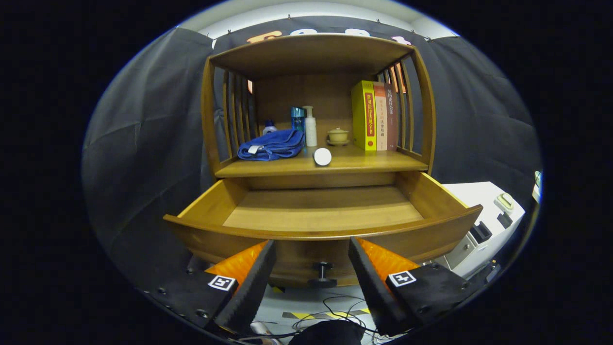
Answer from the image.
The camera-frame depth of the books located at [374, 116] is 452 mm.
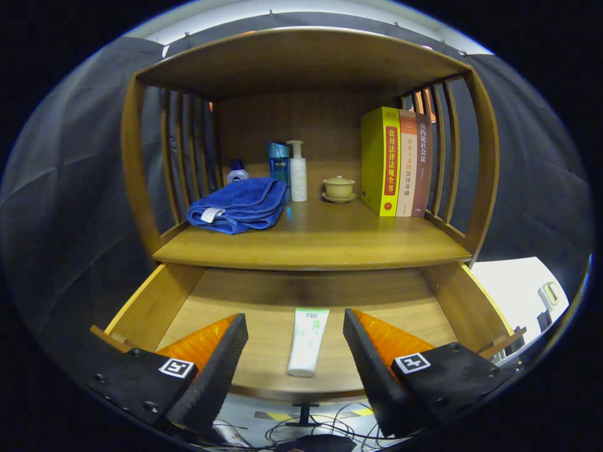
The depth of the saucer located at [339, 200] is 511 mm.
